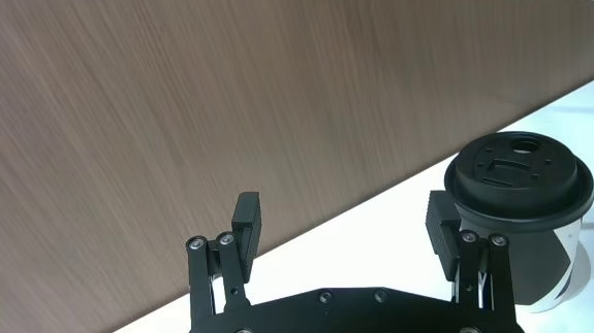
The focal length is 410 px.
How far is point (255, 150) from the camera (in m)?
0.37
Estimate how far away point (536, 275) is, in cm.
25.6
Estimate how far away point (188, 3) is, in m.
0.31
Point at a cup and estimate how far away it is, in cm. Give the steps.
Pixel: (520, 186)
Edges: (480, 138), (573, 264)
Apparent size = sqrt((573 - 480)^2 + (264 - 138)^2) = 157 px
Real size: about 9.8 cm
Distance = focal length * real size / apparent size = 410 * 9.8 / 157 = 25.6 cm
